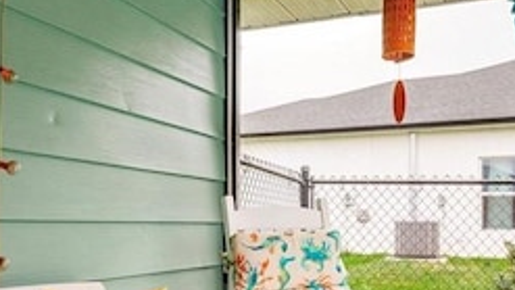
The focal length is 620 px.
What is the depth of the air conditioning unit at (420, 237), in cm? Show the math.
Edges: (394, 239), (440, 239)
Actual size ≈ 32.3 cm
Size in pixels = 440 − 394 = 46 px
Depth = focal length × actual size / size in pixels = 620 × 32.3 / 46 = 435.3 cm
